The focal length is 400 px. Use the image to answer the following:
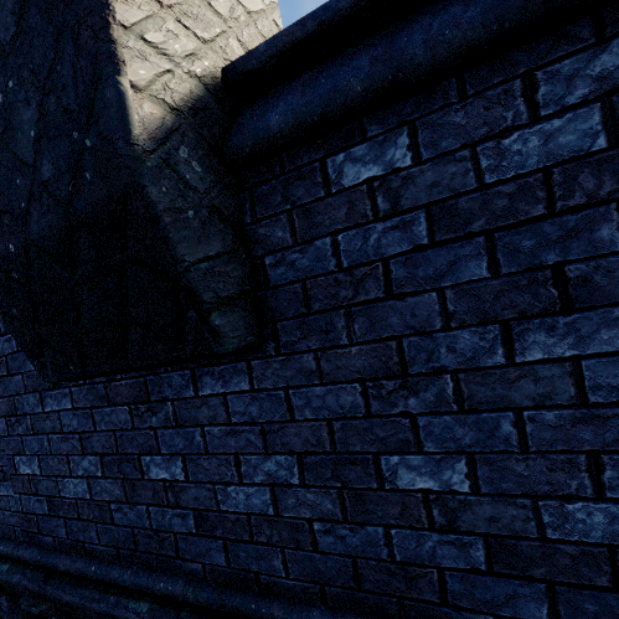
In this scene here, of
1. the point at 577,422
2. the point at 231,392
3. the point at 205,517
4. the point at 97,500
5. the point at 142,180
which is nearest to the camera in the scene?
the point at 577,422

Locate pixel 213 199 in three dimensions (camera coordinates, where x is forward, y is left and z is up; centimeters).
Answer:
(171, 39, 45)

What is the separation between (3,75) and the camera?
1817mm

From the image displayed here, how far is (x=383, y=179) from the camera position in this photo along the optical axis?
4.90 feet

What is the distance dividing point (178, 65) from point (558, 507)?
2.15 m

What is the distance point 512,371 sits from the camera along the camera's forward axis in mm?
1274

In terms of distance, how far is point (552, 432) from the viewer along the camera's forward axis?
1.22 meters

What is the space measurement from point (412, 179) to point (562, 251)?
1.84ft

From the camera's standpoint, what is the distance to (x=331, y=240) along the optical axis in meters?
1.62

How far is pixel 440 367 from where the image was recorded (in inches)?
55.2

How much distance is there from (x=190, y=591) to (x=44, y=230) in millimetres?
1928

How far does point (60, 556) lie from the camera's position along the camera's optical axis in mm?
2823

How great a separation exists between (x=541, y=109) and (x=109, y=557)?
3.28 m

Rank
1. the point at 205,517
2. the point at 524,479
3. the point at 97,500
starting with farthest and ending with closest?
the point at 97,500, the point at 205,517, the point at 524,479

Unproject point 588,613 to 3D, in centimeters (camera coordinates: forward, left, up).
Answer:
(117, -91, -99)

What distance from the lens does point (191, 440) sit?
83.1 inches

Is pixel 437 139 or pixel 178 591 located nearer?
pixel 437 139

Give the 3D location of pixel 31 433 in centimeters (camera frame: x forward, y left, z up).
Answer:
(299, 199, -91)

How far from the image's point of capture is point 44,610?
11.3ft

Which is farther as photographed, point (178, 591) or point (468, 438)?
point (178, 591)

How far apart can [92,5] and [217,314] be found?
3.68 feet

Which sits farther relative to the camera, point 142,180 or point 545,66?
point 142,180

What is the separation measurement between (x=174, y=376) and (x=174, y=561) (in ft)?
3.55
